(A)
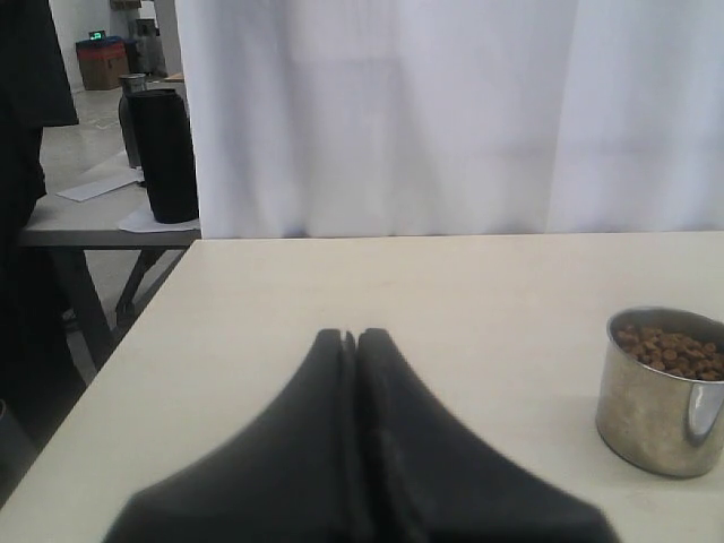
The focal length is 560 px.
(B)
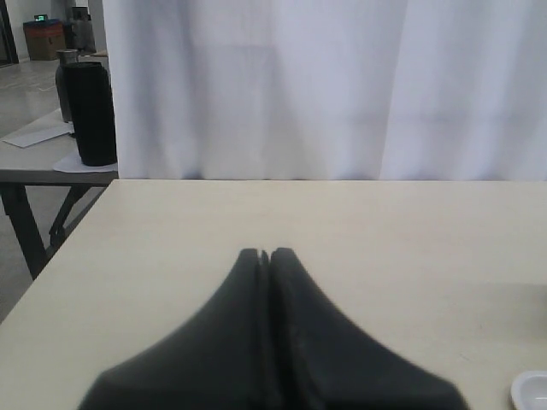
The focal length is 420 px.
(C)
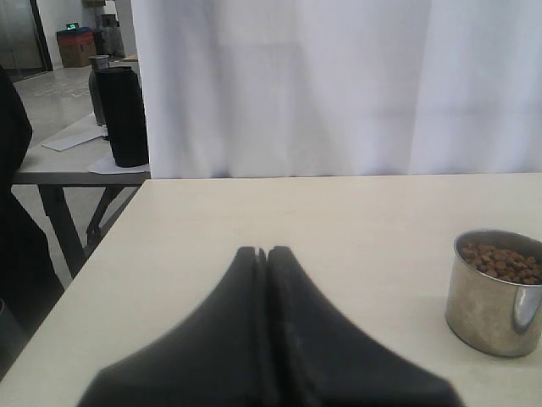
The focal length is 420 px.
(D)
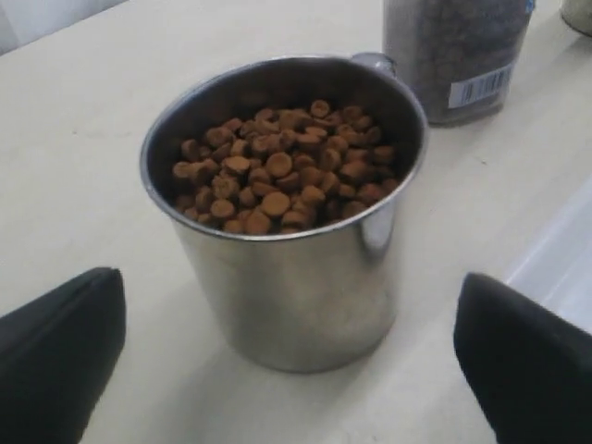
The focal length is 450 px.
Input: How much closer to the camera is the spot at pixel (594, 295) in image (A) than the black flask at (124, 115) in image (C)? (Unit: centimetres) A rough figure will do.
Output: 21 cm
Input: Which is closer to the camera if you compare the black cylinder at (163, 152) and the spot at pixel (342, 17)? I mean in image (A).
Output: the spot at pixel (342, 17)
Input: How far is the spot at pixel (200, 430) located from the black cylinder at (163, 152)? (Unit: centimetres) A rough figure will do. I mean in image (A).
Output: roughly 47 cm
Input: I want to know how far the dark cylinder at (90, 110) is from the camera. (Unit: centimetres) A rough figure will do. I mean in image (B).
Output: roughly 75 cm
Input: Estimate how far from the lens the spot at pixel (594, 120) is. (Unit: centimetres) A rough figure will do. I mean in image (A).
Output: roughly 63 cm
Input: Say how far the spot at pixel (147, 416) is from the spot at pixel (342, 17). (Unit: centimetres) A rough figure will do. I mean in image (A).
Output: roughly 43 cm
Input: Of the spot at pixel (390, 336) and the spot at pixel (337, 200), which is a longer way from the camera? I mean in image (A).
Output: the spot at pixel (337, 200)
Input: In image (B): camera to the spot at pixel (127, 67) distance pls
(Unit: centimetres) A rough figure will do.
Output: roughly 62 cm
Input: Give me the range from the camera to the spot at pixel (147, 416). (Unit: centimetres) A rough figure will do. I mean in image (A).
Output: roughly 43 cm
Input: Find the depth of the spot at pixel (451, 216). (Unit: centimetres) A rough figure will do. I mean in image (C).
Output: roughly 57 cm
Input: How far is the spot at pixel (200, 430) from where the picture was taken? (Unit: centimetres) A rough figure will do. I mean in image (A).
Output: roughly 41 cm
